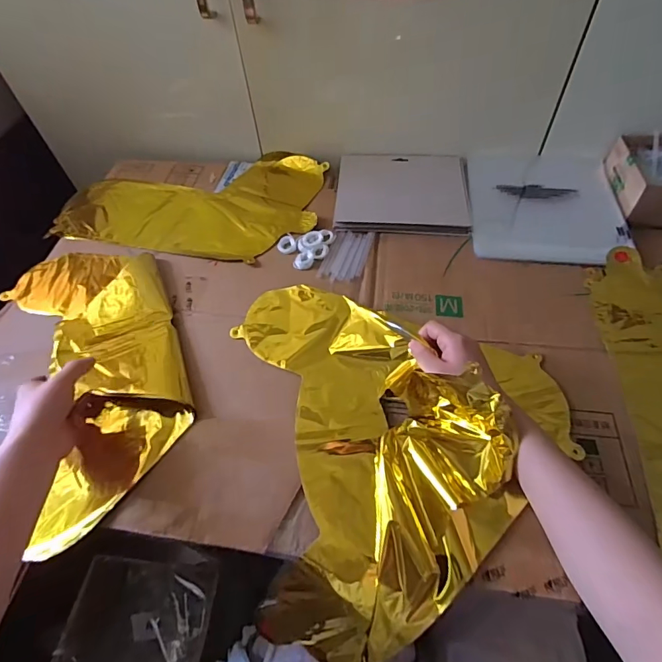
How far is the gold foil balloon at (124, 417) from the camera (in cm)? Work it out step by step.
Endpoints: (58, 257), (81, 539)
Physical size ≈ 34.2 cm
Size in the image = √((81 − 58)² + (539 − 257)²) = 283 px
Focal length ≈ 430 px
Depth = focal length × physical size / size in the image = 430 × 34.2 / 283 = 52.0 cm
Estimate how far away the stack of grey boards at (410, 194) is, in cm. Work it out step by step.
Endpoints: (336, 191), (468, 195)
Physical size ≈ 20.0 cm
Size in the image = √((468 − 336)² + (195 − 191)²) = 132 px
Depth = focal length × physical size / size in the image = 430 × 20.0 / 132 = 65.2 cm
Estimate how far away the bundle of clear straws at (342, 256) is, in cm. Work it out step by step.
Endpoints: (355, 231), (337, 282)
Physical size ≈ 7.5 cm
Size in the image = √((355 − 337)² + (282 − 231)²) = 54 px
Depth = focal length × physical size / size in the image = 430 × 7.5 / 54 = 59.7 cm
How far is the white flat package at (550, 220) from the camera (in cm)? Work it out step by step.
Endpoints: (471, 211), (622, 214)
Physical size ≈ 22.3 cm
Size in the image = √((622 − 471)² + (214 − 211)²) = 151 px
Depth = focal length × physical size / size in the image = 430 × 22.3 / 151 = 63.5 cm
